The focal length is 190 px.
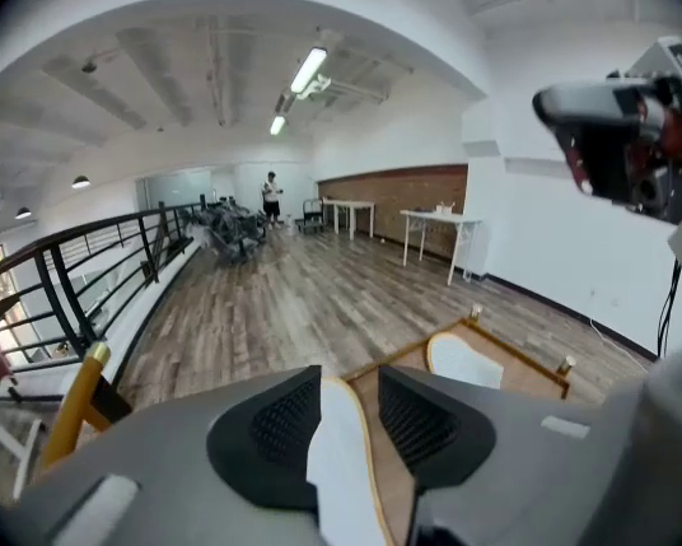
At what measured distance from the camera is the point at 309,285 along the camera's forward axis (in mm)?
2070

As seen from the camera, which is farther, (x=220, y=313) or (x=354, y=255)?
(x=354, y=255)

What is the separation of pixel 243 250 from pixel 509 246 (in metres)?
3.50

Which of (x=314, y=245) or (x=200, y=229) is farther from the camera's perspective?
(x=314, y=245)

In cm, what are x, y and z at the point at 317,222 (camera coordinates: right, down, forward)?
(-61.7, -132.8, 489.4)

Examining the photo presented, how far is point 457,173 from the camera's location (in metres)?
2.13

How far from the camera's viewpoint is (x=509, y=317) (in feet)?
4.42

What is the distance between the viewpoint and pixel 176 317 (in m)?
1.48

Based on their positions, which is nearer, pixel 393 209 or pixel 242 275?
pixel 242 275

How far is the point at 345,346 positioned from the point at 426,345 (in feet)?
3.15

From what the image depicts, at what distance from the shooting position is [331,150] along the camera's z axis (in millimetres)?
4686

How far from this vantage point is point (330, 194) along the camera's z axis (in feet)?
18.11

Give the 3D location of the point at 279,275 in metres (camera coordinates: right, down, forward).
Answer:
(-0.765, 0.030, 2.325)

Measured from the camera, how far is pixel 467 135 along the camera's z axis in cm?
157.8

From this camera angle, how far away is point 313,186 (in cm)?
596.7

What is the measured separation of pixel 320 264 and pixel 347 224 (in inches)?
94.94

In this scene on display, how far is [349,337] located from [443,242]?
7.035 feet

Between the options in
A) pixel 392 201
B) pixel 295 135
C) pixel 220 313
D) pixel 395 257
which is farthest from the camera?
pixel 295 135

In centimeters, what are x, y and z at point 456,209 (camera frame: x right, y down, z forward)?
(155.9, -87.6, 229.4)

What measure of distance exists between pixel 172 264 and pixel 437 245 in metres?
4.23

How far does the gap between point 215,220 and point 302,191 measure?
2.90 metres

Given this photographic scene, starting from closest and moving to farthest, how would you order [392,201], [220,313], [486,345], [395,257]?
1. [486,345]
2. [220,313]
3. [395,257]
4. [392,201]

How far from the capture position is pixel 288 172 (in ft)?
17.96
